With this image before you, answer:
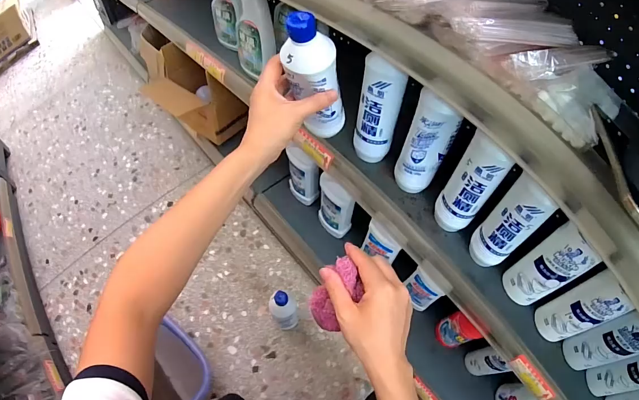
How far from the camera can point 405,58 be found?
0.302 m

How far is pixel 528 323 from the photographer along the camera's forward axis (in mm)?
440

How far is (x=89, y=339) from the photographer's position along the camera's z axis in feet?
0.762

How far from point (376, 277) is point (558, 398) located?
368 mm

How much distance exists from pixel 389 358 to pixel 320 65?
30.5 cm

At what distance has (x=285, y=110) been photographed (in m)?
0.388

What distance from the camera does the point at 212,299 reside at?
89.6cm

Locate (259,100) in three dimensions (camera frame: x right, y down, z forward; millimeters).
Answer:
(-67, -116, 387)

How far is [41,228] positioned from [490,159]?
1332 mm

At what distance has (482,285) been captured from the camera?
466 mm

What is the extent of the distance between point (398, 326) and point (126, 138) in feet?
4.032

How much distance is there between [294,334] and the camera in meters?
0.857

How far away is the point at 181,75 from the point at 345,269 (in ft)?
2.594

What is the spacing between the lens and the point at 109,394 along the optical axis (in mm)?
177

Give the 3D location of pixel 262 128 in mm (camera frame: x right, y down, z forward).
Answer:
(-62, -81, 381)

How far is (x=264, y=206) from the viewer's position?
0.895 m

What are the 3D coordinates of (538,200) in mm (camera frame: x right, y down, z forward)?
(240, -8, 326)
